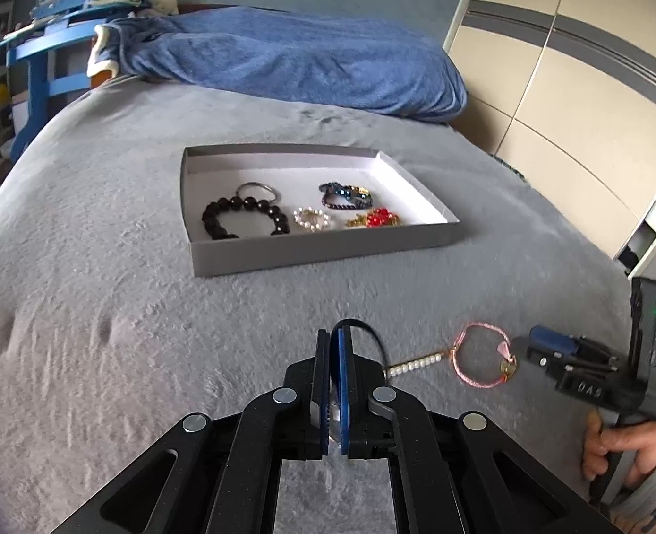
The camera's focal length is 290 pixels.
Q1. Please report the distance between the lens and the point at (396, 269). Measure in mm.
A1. 282 mm

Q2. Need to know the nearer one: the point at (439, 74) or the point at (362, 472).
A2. the point at (362, 472)

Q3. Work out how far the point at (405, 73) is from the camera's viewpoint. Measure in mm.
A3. 856 mm

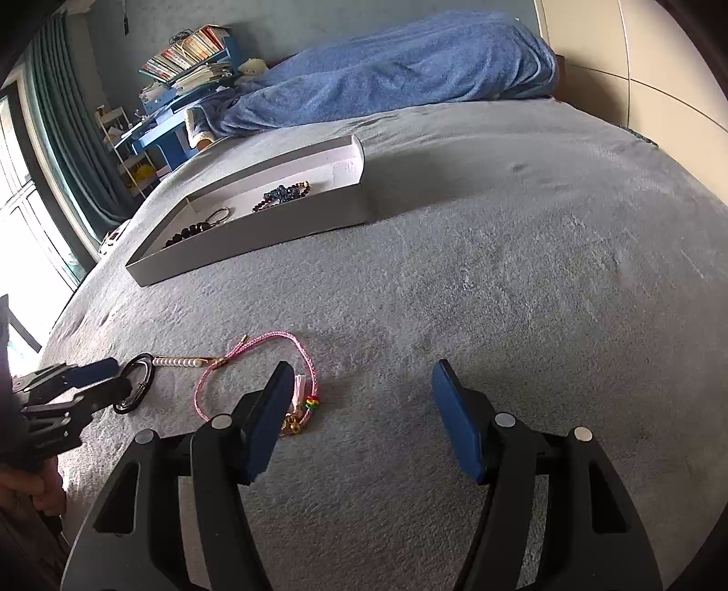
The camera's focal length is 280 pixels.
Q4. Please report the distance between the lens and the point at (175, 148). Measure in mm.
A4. 1464 mm

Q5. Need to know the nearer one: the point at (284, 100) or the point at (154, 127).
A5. the point at (284, 100)

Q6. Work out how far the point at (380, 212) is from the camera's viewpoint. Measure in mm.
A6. 244 mm

